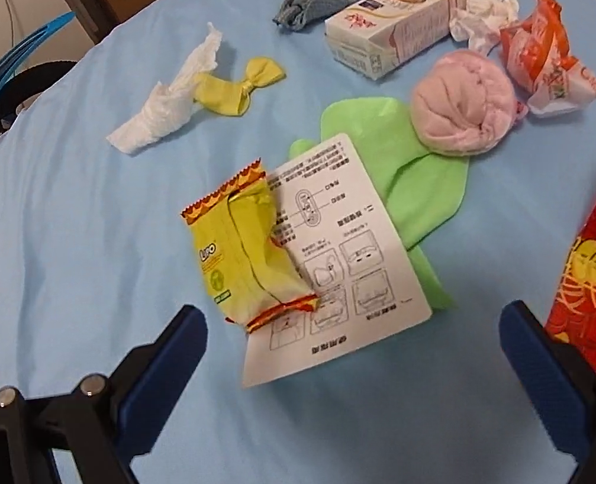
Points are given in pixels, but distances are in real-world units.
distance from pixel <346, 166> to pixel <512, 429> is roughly 17.1 cm
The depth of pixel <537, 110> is 18.4 cm.
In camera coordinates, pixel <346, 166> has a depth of 19.3 cm.
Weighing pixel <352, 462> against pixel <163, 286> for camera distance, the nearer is pixel <352, 462>.
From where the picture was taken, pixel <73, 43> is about 78.9 cm away.
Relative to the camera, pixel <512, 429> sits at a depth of 14.7 cm.
